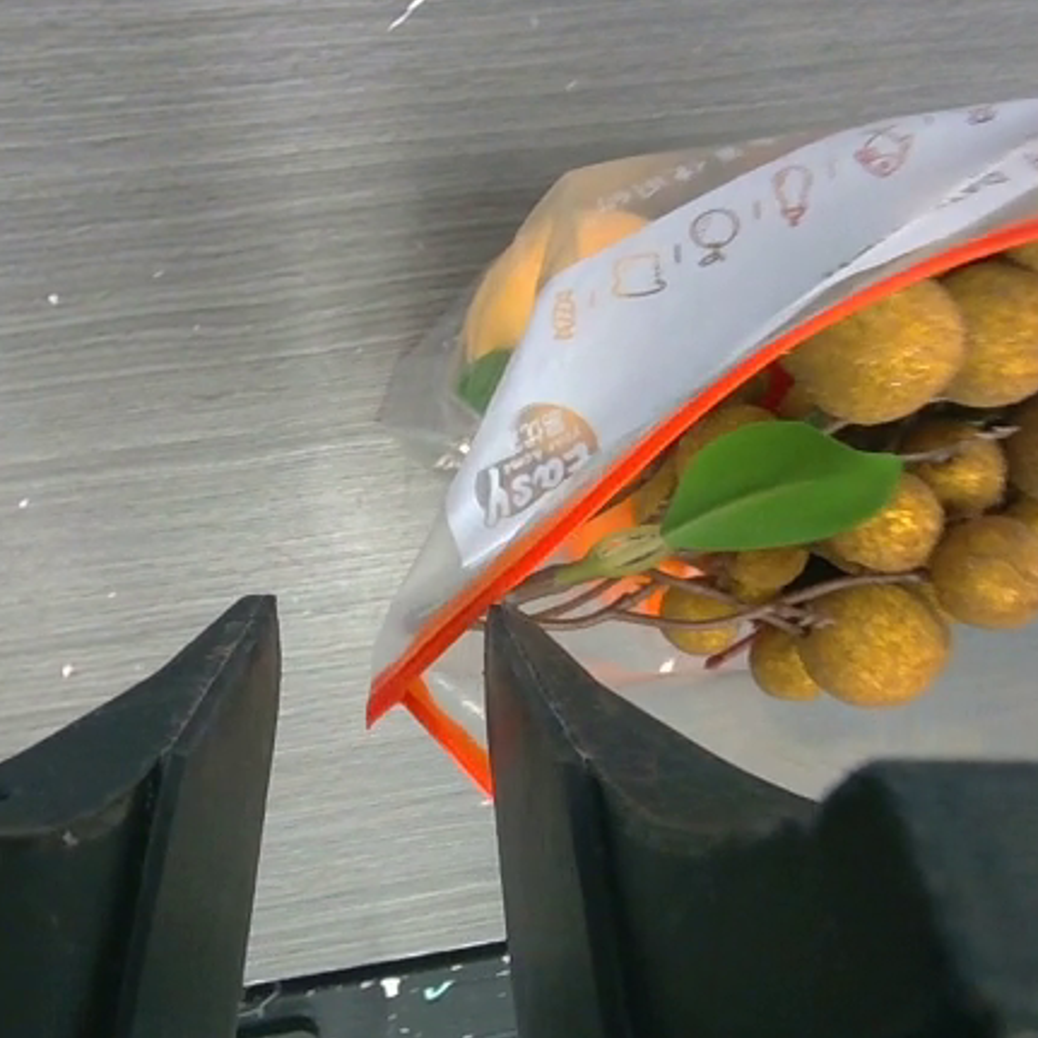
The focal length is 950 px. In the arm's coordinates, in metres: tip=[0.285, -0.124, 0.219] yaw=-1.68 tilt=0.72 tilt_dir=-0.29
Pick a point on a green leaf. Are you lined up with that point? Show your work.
Green leaf: at (771, 485)
Going straight down, the gripper lands at: (298, 459)
Offset right in the image ~ 0.073 m
Offset up in the image ~ 0.019 m (measured parallel to the ground, though from here the point appears below the landing spot)
Image right, in the arm's axes = (cos(yaw), sin(yaw)) = (cos(-1.68), sin(-1.68)) = (-0.109, -0.994)
Image up, in the arm's axes = (-sin(yaw), cos(yaw)) = (0.994, -0.109)
Move = offset right * image right + offset up * image up = 0.073 * (-0.109, -0.994) + 0.019 * (0.994, -0.109) = (0.011, -0.075) m
New position = tip + move = (0.285, -0.124) + (0.011, -0.075) = (0.296, -0.199) m
Distance to move = sqrt(0.011**2 + (-0.075)**2) = 0.076 m
Lined up (within 0.02 m)? 0.076 >= 0.02, so no
